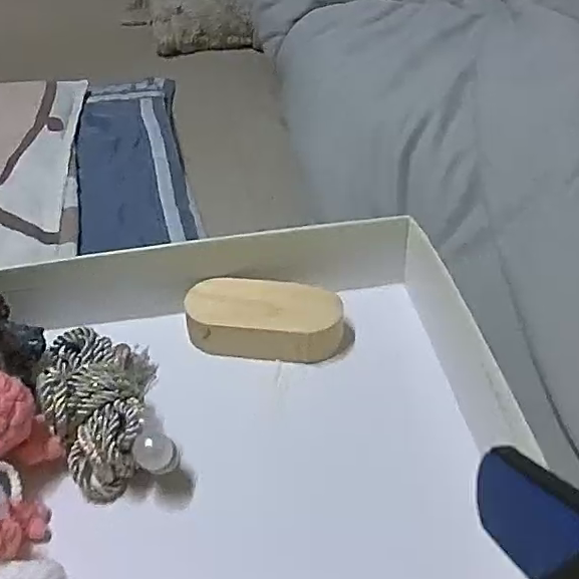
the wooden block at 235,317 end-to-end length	9.2 cm
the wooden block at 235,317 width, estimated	4.6 cm
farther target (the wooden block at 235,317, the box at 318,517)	the wooden block
